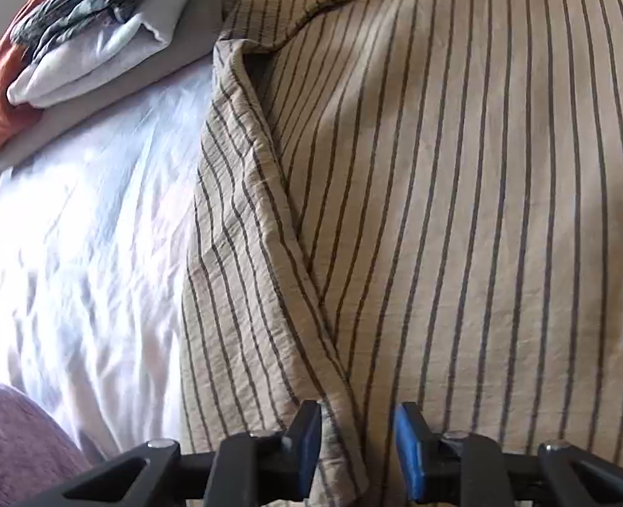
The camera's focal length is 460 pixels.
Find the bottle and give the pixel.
not in frame

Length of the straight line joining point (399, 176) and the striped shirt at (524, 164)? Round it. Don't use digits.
six centimetres

